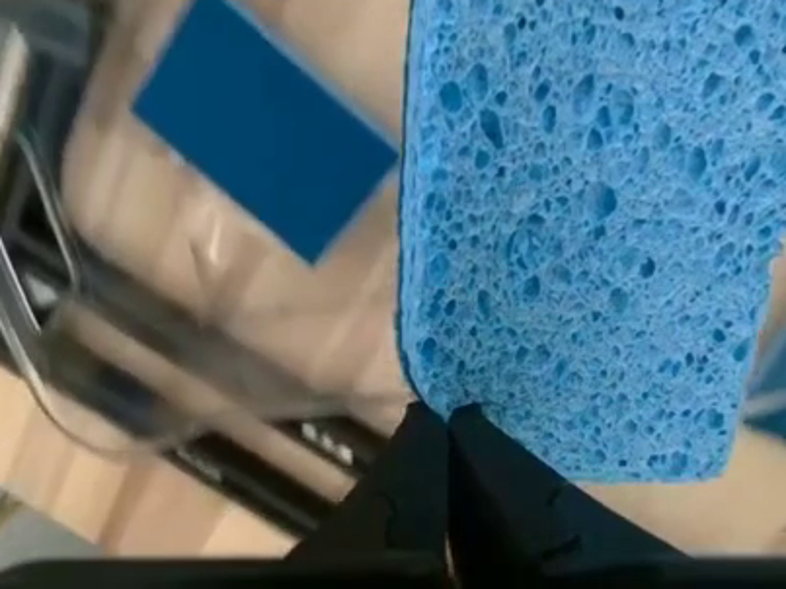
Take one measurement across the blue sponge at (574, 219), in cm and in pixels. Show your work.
Real size ~ 6.6 cm
Endpoints: (400, 213), (784, 228)
Apparent size = sqrt((784 - 400)**2 + (228 - 213)**2) = 384 px
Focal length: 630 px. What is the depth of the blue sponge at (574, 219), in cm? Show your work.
Depth = focal length * real size / apparent size = 630 * 6.6 / 384 = 10.8 cm
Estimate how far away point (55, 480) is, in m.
0.373
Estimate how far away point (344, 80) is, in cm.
26.2
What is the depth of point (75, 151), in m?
0.297
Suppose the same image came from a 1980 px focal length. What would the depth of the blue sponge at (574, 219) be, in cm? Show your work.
Depth = focal length * real size / apparent size = 1980 * 6.6 / 384 = 34.0 cm
